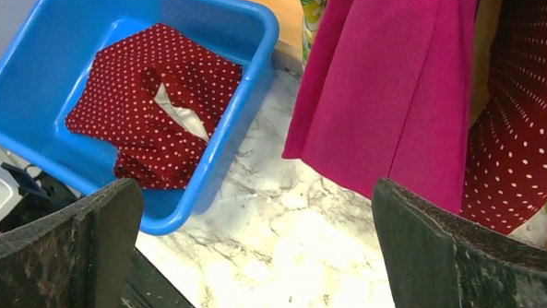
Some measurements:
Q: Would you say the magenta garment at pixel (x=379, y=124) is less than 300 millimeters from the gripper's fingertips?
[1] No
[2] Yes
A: [2] Yes
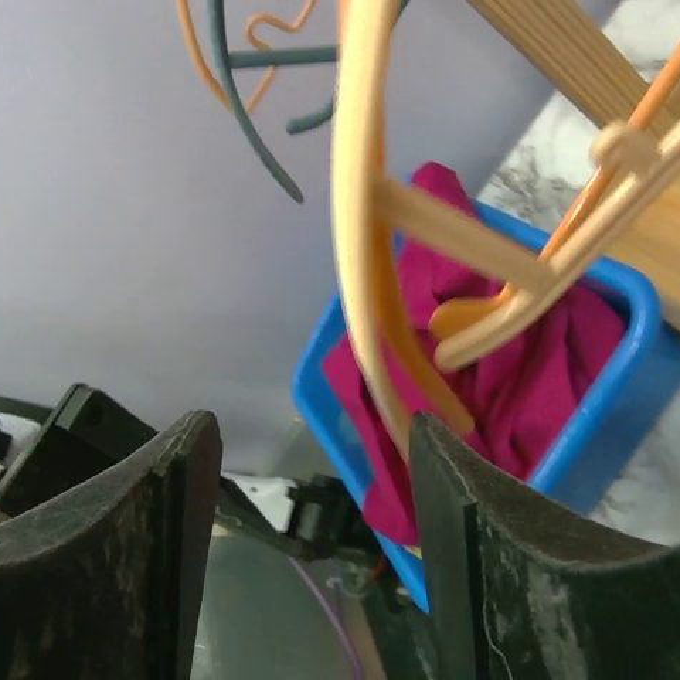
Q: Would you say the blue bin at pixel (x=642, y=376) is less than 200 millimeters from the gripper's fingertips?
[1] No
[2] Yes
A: [1] No
